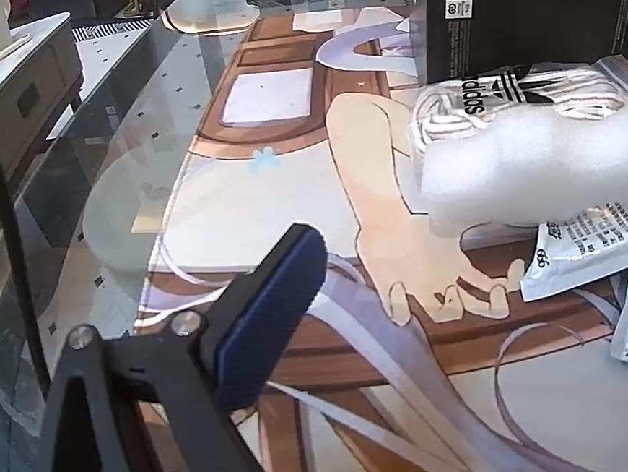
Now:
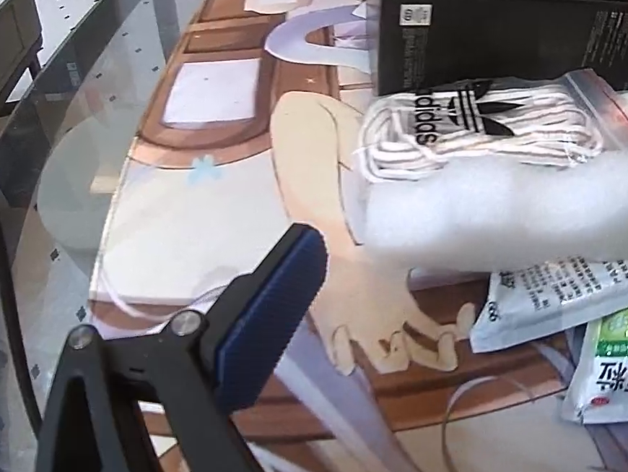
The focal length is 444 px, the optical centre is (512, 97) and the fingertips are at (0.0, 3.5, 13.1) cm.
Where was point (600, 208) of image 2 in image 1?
out of view
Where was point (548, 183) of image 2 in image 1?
[585, 129]
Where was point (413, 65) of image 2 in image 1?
[459, 56]
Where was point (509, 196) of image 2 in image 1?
[550, 138]
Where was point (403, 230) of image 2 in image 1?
[456, 177]
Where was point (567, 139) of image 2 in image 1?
[602, 104]
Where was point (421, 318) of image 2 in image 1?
[473, 273]
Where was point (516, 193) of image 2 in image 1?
[556, 136]
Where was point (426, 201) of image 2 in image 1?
[476, 151]
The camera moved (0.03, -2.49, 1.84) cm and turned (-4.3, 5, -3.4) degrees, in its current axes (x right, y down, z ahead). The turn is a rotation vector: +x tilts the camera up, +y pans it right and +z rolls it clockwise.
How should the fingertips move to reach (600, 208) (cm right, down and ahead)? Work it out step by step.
Same point in image 1: out of view, so can't triangulate
Estimated depth ~ 12.6 cm
Right of the camera ~ 2.6 cm
Down from the camera ~ 3.3 cm
Offset = (right, down, depth) - fingertips = (2.6, 3.3, 12.6) - (0.0, 3.5, 13.1) = (2.6, -0.2, -0.5) cm
Would the fingertips close on that exact spot? maybe
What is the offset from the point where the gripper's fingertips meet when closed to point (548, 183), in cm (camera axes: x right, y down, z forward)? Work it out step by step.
Same point in image 1: (585, 129)
Lens distortion: small
Without the rotation = (585, 129) rotated by (4.3, -5, 3.4) degrees = (545, 99)
Parallax in y = 99 - 183 = -84 px
Pixels from centre = 99 - 97 = 2 px
Depth = (focal length * move down - pixels from centre * move ahead) / parallax = (444 * (-2.49) - 2 * 1.84) / (-84) = (-1105.56 - 3.68) / (-84) = -1109.24 / (-84) = 13.2 cm
Right of the camera = (x - centre x) * depth / focal length = (548 - 512) * 13.2 / 444 = 1.1 cm
Down from the camera = (y - centre y) * depth / focal length = (183 - 97) * 13.2 / 444 = 2.6 cm
Offset = (right, down, depth) - fingertips = (1.1, 2.6, 13.2) - (0.0, 3.5, 13.1) = (1.1, -0.9, 0.1) cm
Would the fingertips close on that exact spot? yes
